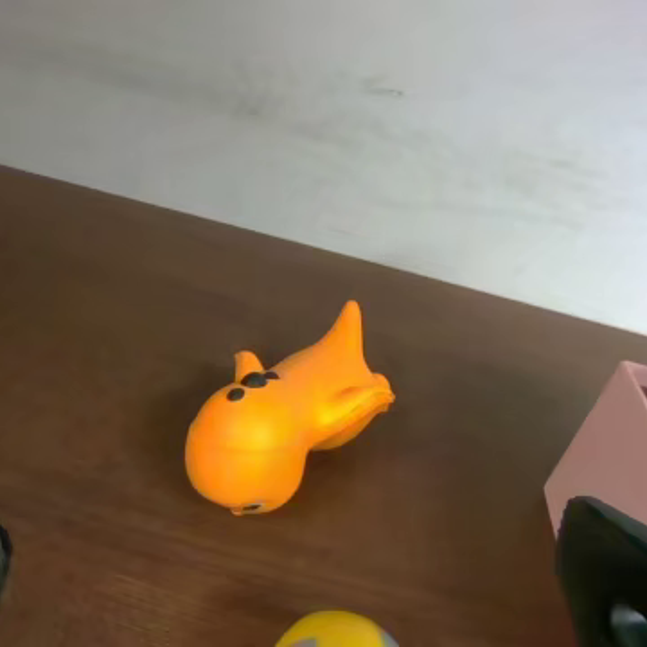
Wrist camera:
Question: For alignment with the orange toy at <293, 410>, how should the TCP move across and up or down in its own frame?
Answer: 4 millimetres to the right, 98 millimetres down

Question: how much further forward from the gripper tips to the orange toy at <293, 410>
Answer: 178 millimetres

